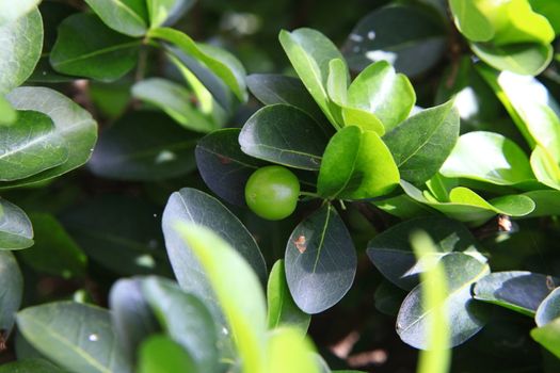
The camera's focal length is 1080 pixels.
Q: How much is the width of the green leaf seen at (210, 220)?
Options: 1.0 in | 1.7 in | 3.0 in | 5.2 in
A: 1.0 in
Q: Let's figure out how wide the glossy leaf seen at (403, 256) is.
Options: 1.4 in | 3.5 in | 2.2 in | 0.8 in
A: 0.8 in
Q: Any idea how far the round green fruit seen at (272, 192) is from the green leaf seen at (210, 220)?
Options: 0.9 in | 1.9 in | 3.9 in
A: 0.9 in
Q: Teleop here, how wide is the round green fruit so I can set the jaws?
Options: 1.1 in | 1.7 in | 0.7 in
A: 0.7 in
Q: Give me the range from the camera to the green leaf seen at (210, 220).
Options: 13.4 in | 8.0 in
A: 13.4 in
